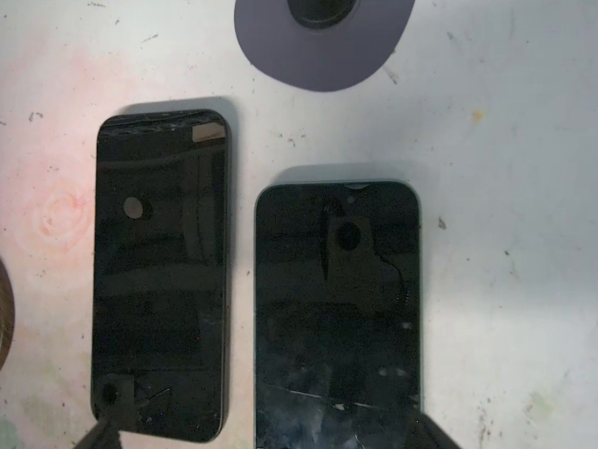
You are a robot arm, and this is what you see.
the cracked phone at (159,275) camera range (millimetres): 174
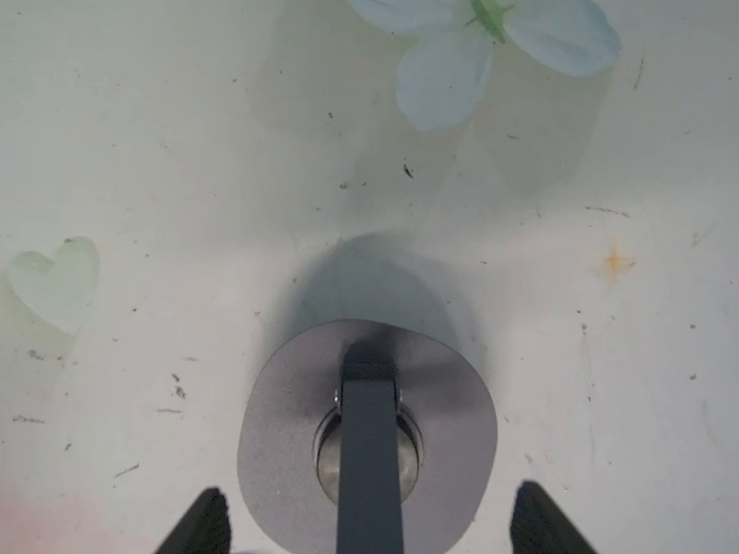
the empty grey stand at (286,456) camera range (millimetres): 164
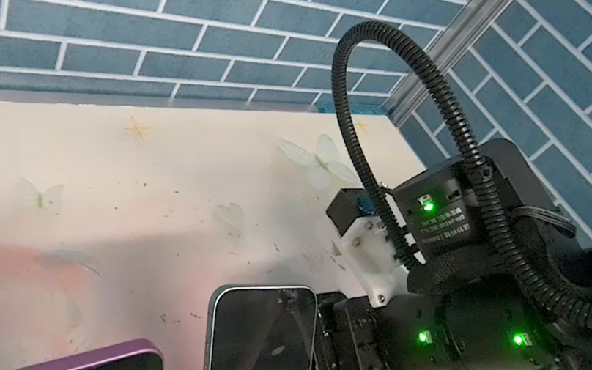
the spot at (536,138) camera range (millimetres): 736
